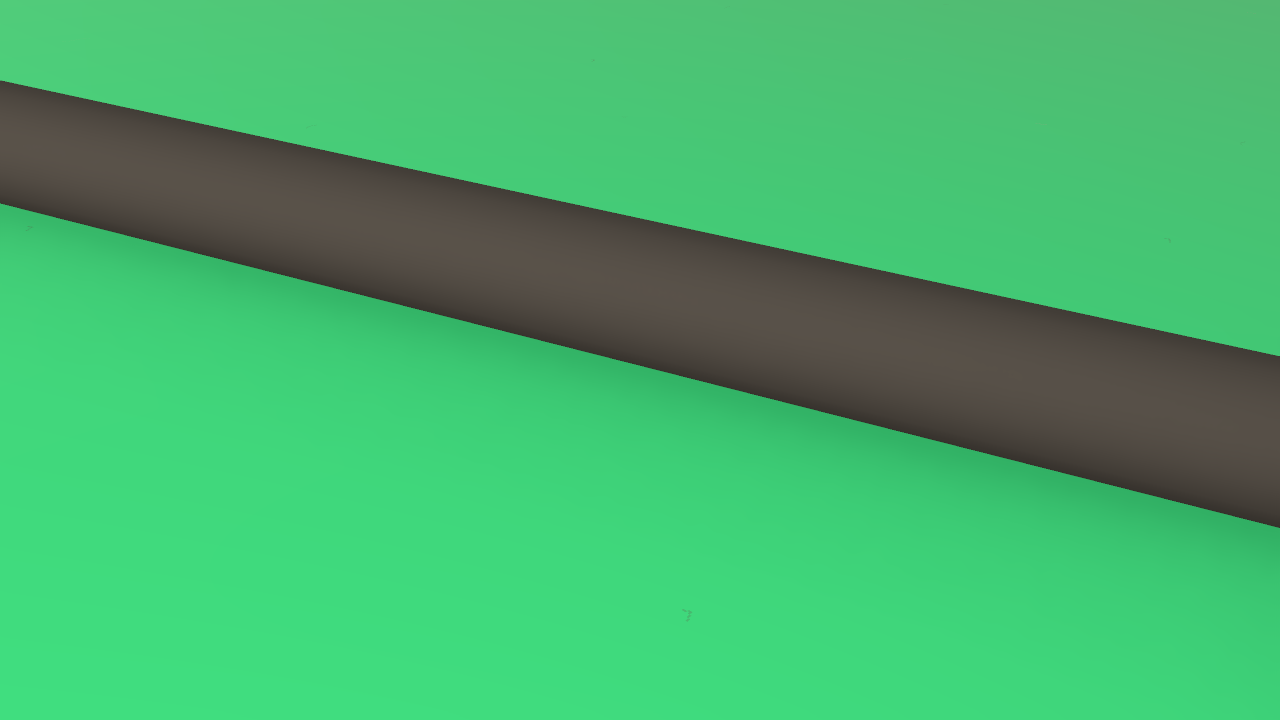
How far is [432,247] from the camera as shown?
22.6cm

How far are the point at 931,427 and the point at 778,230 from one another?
91 millimetres

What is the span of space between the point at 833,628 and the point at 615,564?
0.031 meters

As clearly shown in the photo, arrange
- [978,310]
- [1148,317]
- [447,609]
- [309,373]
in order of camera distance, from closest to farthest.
[447,609] < [978,310] < [309,373] < [1148,317]

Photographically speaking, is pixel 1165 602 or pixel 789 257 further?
pixel 789 257

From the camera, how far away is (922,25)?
43.3cm

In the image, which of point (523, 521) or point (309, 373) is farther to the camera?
point (309, 373)

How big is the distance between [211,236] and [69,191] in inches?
1.28

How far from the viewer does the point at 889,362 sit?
0.201 m

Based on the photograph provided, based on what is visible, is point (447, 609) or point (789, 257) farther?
point (789, 257)

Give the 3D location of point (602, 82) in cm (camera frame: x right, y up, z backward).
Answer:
(-1.0, 7.7, -36.6)

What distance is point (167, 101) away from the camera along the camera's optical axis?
33.5cm

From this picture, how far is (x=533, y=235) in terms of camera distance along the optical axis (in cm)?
22.1

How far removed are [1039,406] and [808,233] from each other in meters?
0.098

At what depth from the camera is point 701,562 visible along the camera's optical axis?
7.27 inches

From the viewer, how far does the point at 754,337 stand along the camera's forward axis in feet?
0.683

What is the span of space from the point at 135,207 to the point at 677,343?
109 mm

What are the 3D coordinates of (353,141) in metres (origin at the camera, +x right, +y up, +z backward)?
(-0.069, 0.053, -0.318)

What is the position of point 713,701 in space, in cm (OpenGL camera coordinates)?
(0.9, -4.2, -16.1)

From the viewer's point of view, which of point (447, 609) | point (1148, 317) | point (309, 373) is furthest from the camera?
point (1148, 317)

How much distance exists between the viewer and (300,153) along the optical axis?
24.2 centimetres

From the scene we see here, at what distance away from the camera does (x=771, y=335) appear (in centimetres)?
20.7

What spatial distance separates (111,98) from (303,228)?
0.132 m
